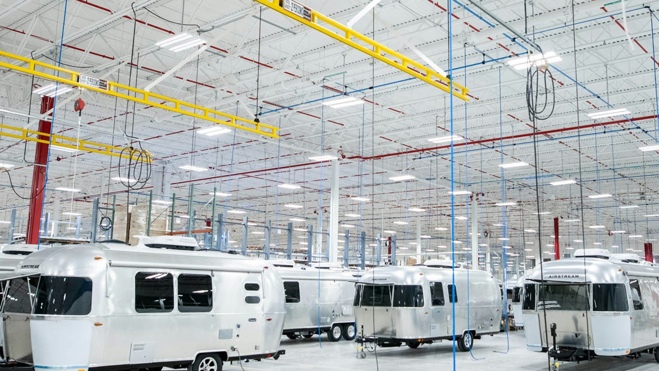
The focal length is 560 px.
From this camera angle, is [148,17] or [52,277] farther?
[148,17]

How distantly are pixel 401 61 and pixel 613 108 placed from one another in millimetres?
9844

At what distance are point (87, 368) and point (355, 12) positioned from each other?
32.0ft

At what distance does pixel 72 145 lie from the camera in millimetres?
18144

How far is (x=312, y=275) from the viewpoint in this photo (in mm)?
19231

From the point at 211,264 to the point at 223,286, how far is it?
47cm

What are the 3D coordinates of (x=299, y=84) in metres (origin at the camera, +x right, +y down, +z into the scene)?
(-0.89, -3.15, 18.29)

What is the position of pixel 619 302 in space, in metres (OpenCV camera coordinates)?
(6.03, 2.42, 11.11)

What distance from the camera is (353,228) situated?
152ft

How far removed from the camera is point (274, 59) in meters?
17.1

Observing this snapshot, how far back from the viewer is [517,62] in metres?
11.5

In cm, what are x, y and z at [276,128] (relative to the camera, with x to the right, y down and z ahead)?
(-160, -174, 1799)

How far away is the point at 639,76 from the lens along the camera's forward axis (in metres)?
16.6

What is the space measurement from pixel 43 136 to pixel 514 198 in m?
26.1

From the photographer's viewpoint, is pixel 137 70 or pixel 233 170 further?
pixel 233 170

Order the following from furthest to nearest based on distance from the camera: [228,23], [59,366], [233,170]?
[233,170] > [228,23] > [59,366]

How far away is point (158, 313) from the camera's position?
1002cm

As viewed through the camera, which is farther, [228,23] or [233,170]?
[233,170]

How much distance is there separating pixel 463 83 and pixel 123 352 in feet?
41.0

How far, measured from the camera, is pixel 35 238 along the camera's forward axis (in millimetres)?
17451

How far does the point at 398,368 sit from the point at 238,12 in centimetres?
914

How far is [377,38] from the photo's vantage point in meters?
15.5

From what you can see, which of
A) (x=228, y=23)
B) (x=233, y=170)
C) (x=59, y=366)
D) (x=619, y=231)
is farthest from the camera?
(x=619, y=231)
